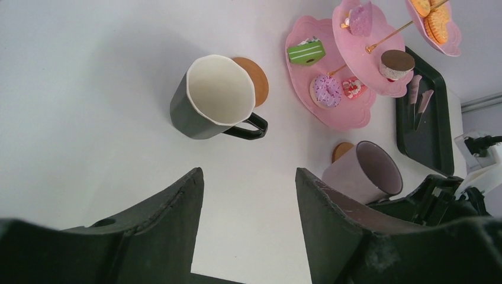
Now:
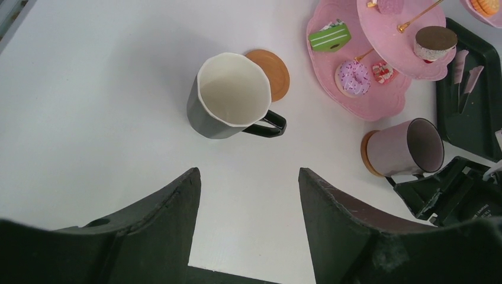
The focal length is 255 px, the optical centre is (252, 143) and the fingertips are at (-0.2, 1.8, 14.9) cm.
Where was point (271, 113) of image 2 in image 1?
[254, 116]
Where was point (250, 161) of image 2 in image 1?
[230, 163]
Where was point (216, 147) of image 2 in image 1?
[198, 147]
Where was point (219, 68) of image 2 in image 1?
[207, 69]
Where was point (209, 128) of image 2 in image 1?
[192, 127]
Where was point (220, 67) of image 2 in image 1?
[208, 67]
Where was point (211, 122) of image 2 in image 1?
[195, 121]
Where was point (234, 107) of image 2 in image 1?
[219, 107]
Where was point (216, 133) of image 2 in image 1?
[200, 132]
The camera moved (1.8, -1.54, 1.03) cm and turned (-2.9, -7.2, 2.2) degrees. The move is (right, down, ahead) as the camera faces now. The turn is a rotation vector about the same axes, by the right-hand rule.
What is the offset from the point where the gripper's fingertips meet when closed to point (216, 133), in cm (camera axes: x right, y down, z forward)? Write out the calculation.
Match in image 1: (200, 132)
Lens distortion: small
Without the rotation = (200, 132) rotated by (2.9, 7.2, -2.2) degrees = (232, 121)
Parallax in x = 232 − 216 = 16 px
Pixels from centre = 232 − 252 = -20 px
Depth = (focal length × move right − pixels from centre × move ahead) ÷ parallax = (255 × 1.8 − (-20) × 1.03) ÷ 16 = (459 − (-20.6)) ÷ 16 = 479.6 ÷ 16 = 30.0 cm
Right of the camera = (x − centre x) × depth ÷ focal length = (216 − 252) × 30.0 ÷ 255 = -4.2 cm
Down from the camera = (y − centre y) × depth ÷ focal length = (133 − 143) × 30.0 ÷ 255 = -1.2 cm
From the fingertips = (right, down, depth) − fingertips = (-4.2, -1.2, 30.0) − (-0.2, 1.8, 14.9) = (-4.0, -3.0, 15.1) cm
Between the fingers? no
